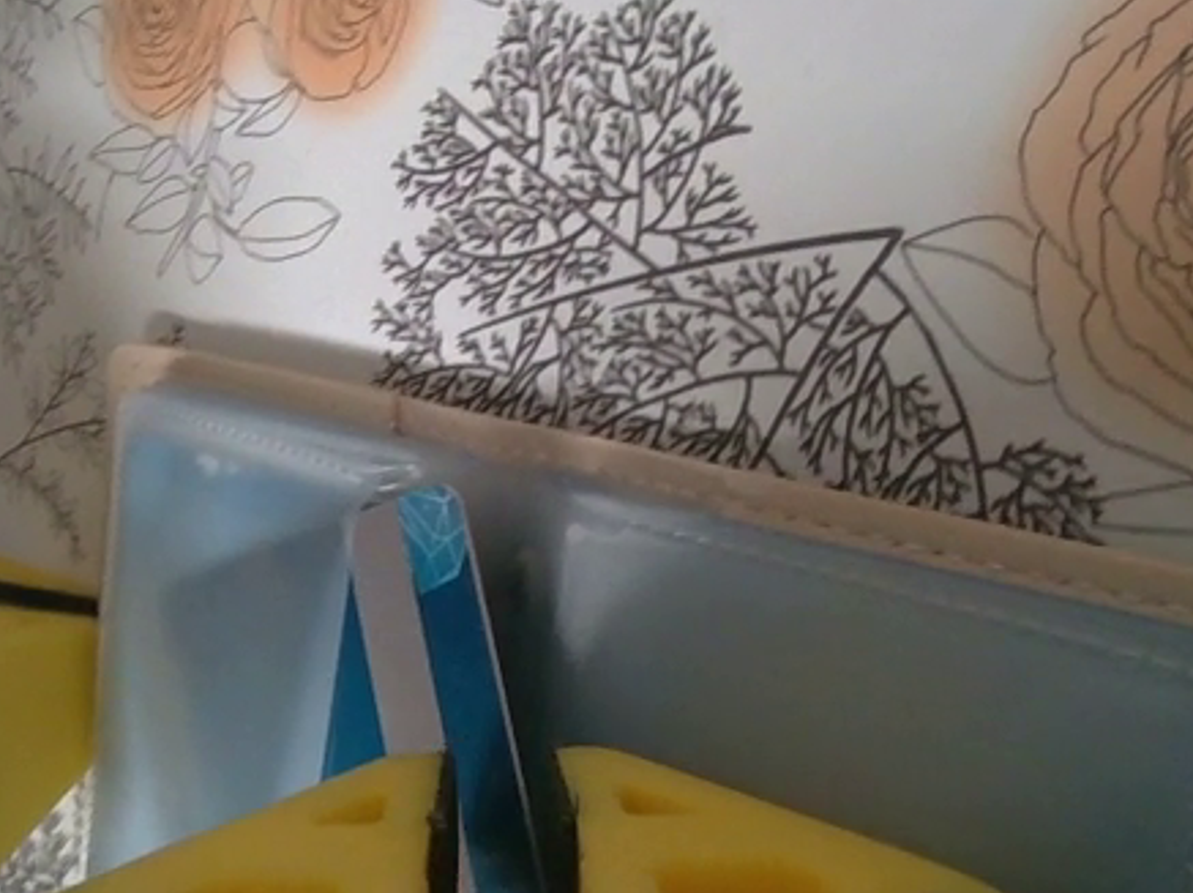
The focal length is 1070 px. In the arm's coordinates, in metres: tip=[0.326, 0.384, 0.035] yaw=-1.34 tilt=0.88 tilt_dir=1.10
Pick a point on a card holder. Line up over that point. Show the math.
Card holder: at (1101, 733)
Where the gripper would land: (523, 791)
Offset right in the image ≈ 0.044 m
Offset up in the image ≈ 0.008 m
Image right, in the arm's axes = (cos(yaw), sin(yaw)) = (cos(-1.34), sin(-1.34)) = (0.229, -0.973)
Image up, in the arm's axes = (-sin(yaw), cos(yaw)) = (0.973, 0.229)
Move = offset right · image right + offset up · image up = 0.044 · (0.229, -0.973) + 0.008 · (0.973, 0.229) = (0.018, -0.041) m
Goal = tip + move = (0.326, 0.384) + (0.018, -0.041) = (0.344, 0.343) m
Distance to move = √(0.018² + (-0.041)²) = 0.045 m
Lined up already (within 0.02 m)? 0.045 ≥ 0.02, so no
